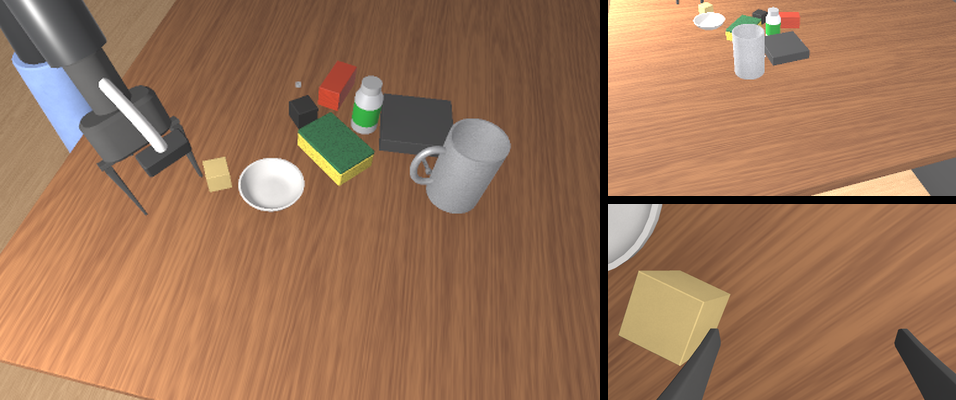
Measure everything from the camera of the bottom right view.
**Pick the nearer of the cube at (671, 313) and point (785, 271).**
The cube at (671, 313)

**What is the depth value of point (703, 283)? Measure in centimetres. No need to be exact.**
12 cm

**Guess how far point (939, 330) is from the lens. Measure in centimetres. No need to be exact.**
11 cm

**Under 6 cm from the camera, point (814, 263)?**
No

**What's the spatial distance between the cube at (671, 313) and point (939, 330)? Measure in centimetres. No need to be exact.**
13 cm

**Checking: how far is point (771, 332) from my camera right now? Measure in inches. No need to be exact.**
5 in

